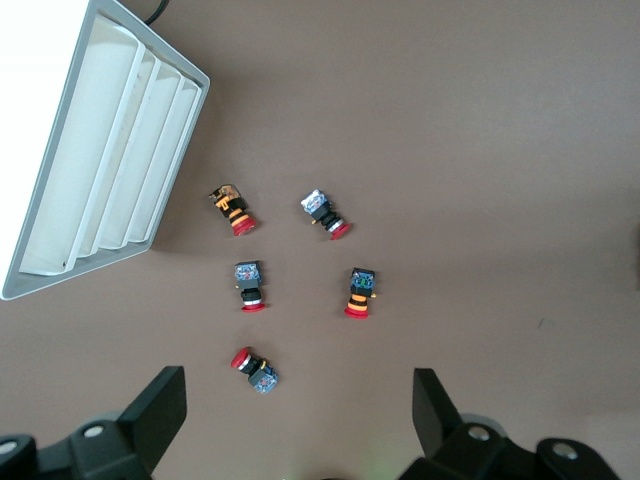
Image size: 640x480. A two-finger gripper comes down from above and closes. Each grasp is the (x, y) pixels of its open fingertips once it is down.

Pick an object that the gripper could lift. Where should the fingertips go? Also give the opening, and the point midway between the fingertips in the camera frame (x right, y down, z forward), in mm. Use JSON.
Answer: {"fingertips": [[312, 225], [337, 203]], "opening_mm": 52, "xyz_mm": [3, -46, 603]}

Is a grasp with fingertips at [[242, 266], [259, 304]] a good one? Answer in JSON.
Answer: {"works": false, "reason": "too_narrow"}

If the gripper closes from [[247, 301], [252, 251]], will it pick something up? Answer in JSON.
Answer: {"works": false, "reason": "finger_hits_object"}

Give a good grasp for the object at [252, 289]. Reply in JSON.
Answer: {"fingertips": [[234, 286], [268, 284]]}

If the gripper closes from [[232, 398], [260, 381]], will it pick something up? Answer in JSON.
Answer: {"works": false, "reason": "finger_hits_object"}

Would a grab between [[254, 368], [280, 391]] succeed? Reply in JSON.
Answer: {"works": false, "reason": "finger_hits_object"}

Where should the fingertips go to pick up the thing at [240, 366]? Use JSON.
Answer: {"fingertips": [[245, 378], [268, 357]]}

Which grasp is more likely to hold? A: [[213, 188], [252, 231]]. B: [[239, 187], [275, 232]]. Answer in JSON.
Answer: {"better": "A", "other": "slips"}

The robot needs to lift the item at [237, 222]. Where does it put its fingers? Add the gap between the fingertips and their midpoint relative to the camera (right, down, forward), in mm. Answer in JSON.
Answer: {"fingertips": [[216, 186], [253, 231]], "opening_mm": 89, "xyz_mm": [-138, -55, 606]}

